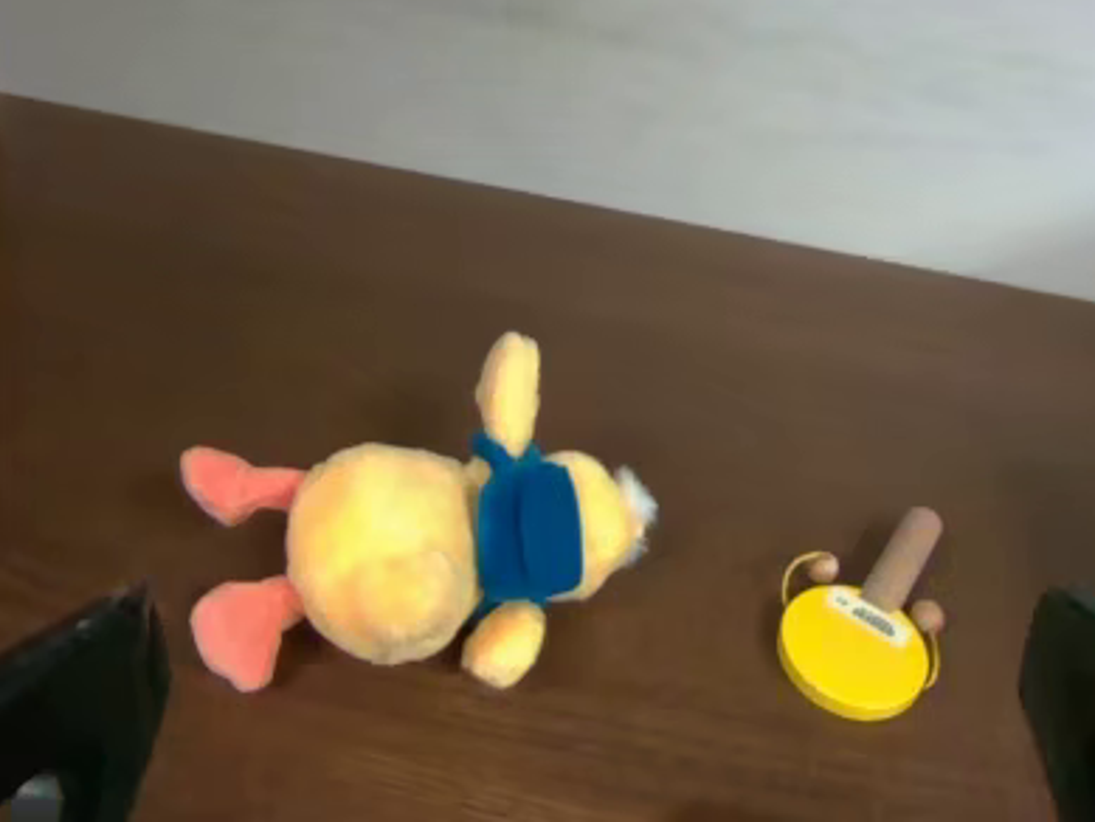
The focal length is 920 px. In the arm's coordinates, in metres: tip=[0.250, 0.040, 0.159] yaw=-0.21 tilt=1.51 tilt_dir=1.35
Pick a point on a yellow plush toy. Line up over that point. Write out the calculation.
Yellow plush toy: at (437, 541)
Where the gripper would land: below the image
Error right in the image ≈ -0.031 m
Error up in the image ≈ 0.137 m
Image right, in the arm's axes = (cos(yaw), sin(yaw)) = (cos(-0.21), sin(-0.21)) = (0.978, -0.208)
Image up, in the arm's axes = (-sin(yaw), cos(yaw)) = (0.208, 0.978)
Move = error right × image right + error up × image up = -0.031 × (0.978, -0.208) + 0.137 × (0.208, 0.978) = (-0.002, 0.140) m
Target = tip + move = (0.250, 0.040) + (-0.002, 0.140) = (0.248, 0.180) m
Length of the move = √((-0.002)² + 0.140²) = 0.140 m
Lined up already (within 0.02 m)? 0.140 ≥ 0.02, so no
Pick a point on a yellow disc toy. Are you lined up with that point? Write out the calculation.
Yellow disc toy: at (857, 654)
Where the gripper would land: below the image
Error right in the image ≈ 0.111 m
Error up in the image ≈ 0.149 m
Image right, in the arm's axes = (cos(yaw), sin(yaw)) = (cos(-0.21), sin(-0.21)) = (0.978, -0.208)
Image up, in the arm's axes = (-sin(yaw), cos(yaw)) = (0.208, 0.978)
Move = error right × image right + error up × image up = 0.111 × (0.978, -0.208) + 0.149 × (0.208, 0.978) = (0.140, 0.123) m
Target = tip + move = (0.250, 0.040) + (0.140, 0.123) = (0.390, 0.163) m
Length of the move = √(0.140² + 0.123²) = 0.186 m
Lined up (within 0.02 m)? 0.186 ≥ 0.02, so no
